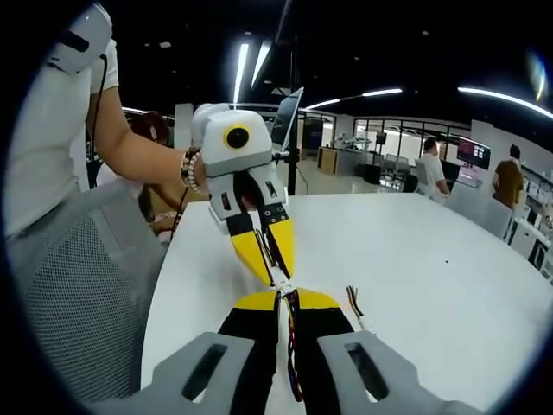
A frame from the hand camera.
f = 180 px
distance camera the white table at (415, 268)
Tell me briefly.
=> Roughly 11.5 inches.
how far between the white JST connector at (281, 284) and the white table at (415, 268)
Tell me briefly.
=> About 12.8 inches apart.
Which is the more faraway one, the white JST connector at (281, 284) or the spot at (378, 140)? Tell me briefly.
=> Farther: the spot at (378, 140)
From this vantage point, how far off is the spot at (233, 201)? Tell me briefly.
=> Approximately 7.0 inches.
